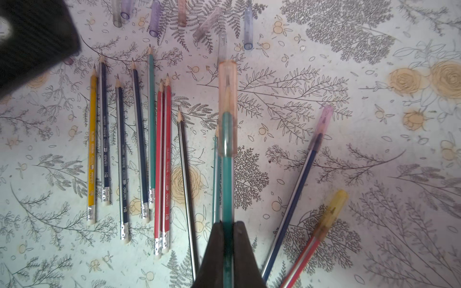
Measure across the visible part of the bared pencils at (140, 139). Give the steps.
True span ≈ 16.8 cm
Endpoints: (136, 70), (146, 221)
Span in the image = √((146 − 136)² + (221 − 70)²) = 151 px
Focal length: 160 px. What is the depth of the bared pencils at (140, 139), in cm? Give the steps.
Distance from the camera = focal length × true span / span in the image = 160 × 16.8 / 151 = 17.8 cm
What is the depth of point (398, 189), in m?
0.15
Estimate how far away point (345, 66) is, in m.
0.18
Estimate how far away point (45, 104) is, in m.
0.22
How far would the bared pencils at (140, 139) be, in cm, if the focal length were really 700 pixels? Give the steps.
Distance from the camera = focal length × true span / span in the image = 700 × 16.8 / 151 = 77.9 cm
